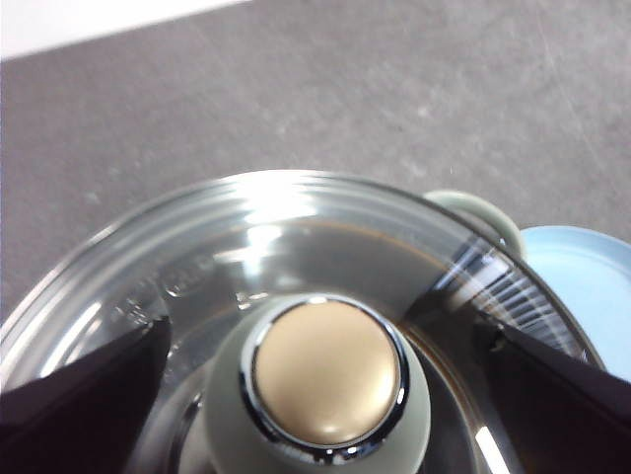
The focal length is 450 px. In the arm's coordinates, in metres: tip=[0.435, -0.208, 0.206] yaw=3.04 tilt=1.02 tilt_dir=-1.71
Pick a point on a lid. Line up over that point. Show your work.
Lid: at (200, 257)
Spot straight below the gripper: (322, 328)
Error right in the image ~ -0.056 m
Error up in the image ~ 0.066 m
Image right, in the arm's axes = (cos(yaw), sin(yaw)) = (cos(3.04), sin(3.04)) = (-0.995, 0.101)
Image up, in the arm's axes = (-sin(yaw), cos(yaw)) = (-0.101, -0.995)
Move = error right * image right + error up * image up = -0.056 * (-0.995, 0.101) + 0.066 * (-0.101, -0.995) = (0.049, -0.071) m
Target = tip + move = (0.435, -0.208) + (0.049, -0.071) = (0.484, -0.279) m
Distance to move = sqrt(0.049**2 + (-0.071)**2) = 0.086 m
Lined up to begin with (within 0.02 m)? 0.086 >= 0.02, so no
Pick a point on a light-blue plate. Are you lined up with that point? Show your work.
Light-blue plate: at (584, 264)
Spot straight below the gripper: (322, 328)
Error right in the image ~ 0.228 m
Error up in the image ~ 0.153 m
Image right, in the arm's axes = (cos(yaw), sin(yaw)) = (cos(3.04), sin(3.04)) = (-0.995, 0.101)
Image up, in the arm's axes = (-sin(yaw), cos(yaw)) = (-0.101, -0.995)
Move = error right * image right + error up * image up = 0.228 * (-0.995, 0.101) + 0.153 * (-0.101, -0.995) = (-0.242, -0.129) m
Target = tip + move = (0.435, -0.208) + (-0.242, -0.129) = (0.193, -0.337) m
Distance to move = sqrt((-0.242)**2 + (-0.129)**2) = 0.274 m
Lined up (within 0.02 m)? 0.274 >= 0.02, so no
